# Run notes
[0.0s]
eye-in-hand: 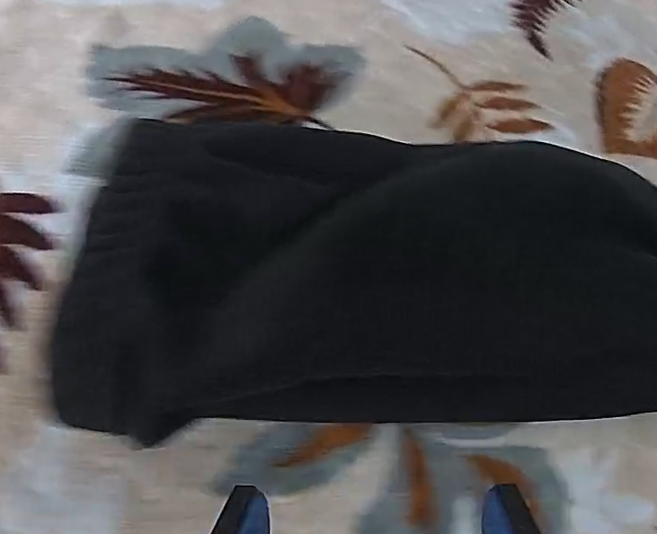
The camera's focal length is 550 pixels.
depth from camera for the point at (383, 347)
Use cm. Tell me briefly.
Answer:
About 18.6 cm from the camera.
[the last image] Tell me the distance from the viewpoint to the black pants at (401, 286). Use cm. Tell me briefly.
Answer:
About 19.3 cm from the camera.
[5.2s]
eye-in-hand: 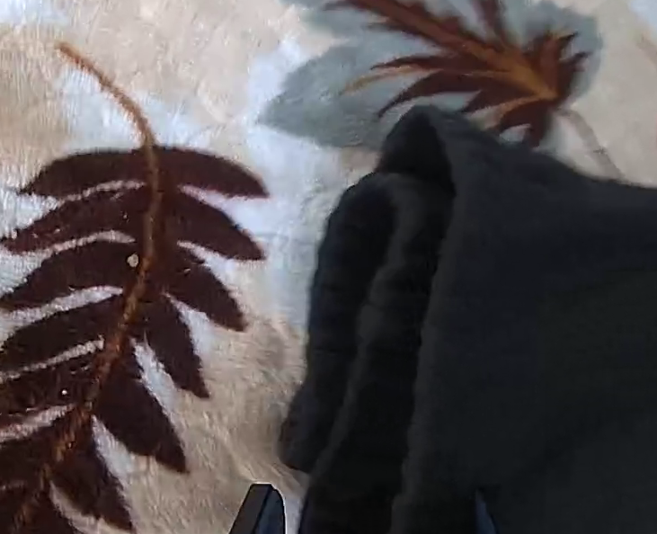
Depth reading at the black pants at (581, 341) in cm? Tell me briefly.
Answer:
Roughly 12.7 cm.
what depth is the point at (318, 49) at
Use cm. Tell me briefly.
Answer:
16.2 cm or so.
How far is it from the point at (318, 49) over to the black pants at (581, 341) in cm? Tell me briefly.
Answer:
Roughly 11.3 cm.
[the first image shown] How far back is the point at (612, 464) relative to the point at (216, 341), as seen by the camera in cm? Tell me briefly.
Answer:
Around 6.4 cm deeper.
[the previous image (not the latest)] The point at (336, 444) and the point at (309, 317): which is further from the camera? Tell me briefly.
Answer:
The point at (336, 444), by depth.
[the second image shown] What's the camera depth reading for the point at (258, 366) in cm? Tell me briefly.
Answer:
13.2 cm.
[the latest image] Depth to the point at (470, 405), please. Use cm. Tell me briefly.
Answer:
Depth: 11.4 cm.
